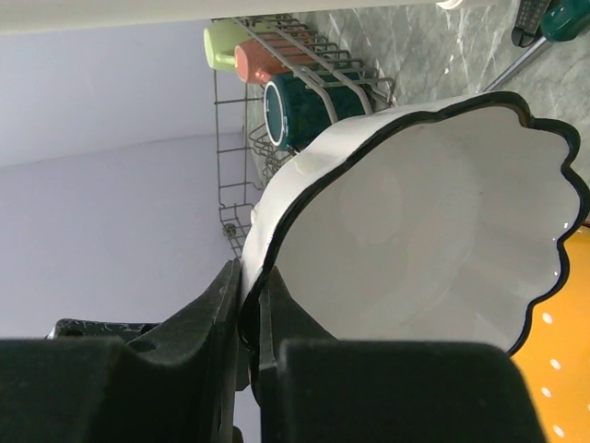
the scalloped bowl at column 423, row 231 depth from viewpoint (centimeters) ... 17.5
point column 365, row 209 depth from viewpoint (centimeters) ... 16.2
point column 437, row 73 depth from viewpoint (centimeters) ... 33.6
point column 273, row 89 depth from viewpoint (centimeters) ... 41.8
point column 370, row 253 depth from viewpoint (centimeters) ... 17.2
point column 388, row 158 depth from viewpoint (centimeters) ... 15.4
